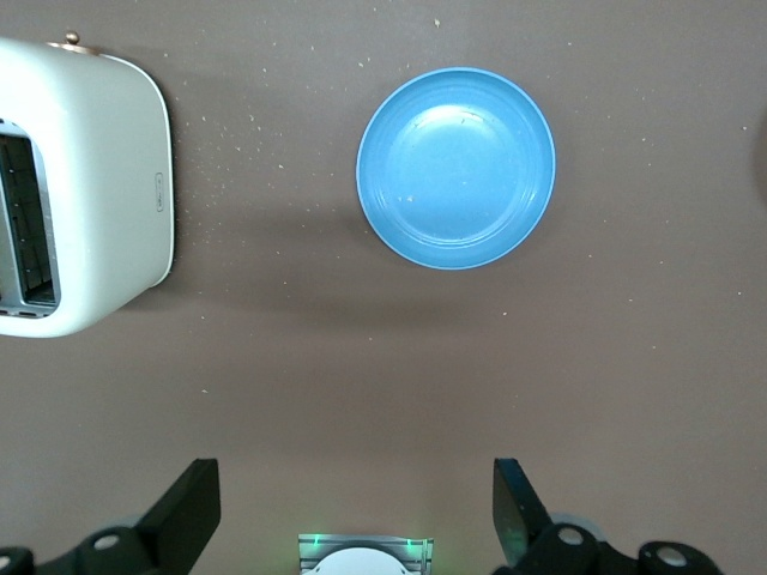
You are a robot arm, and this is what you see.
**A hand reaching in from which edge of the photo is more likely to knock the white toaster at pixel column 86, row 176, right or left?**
left

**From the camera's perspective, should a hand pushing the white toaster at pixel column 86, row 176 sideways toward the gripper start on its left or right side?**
left

